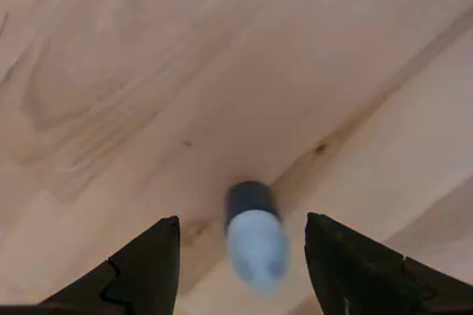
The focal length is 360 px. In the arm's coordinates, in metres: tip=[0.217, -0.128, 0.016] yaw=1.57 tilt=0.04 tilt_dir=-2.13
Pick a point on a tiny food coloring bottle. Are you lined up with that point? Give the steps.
Tiny food coloring bottle: at (255, 241)
Where the gripper would land: (236, 199)
Offset right in the image: about 0.005 m
Offset up in the image: about -0.008 m
Image right, in the arm's axes = (cos(yaw), sin(yaw)) = (cos(1.57), sin(1.57)) = (0.001, 1.000)
Image up, in the arm's axes = (-sin(yaw), cos(yaw)) = (-1.000, 0.001)
Move = offset right * image right + offset up * image up = 0.005 * (0.001, 1.000) + (-0.008) * (-1.000, 0.001) = (0.008, 0.005) m
Goal = tip + move = (0.217, -0.128) + (0.008, 0.005) = (0.225, -0.123) m
Distance to move = sqrt(0.008^2 + 0.005^2) = 0.009 m
Lined up (within 0.02 m)? 0.009 < 0.02, so yes
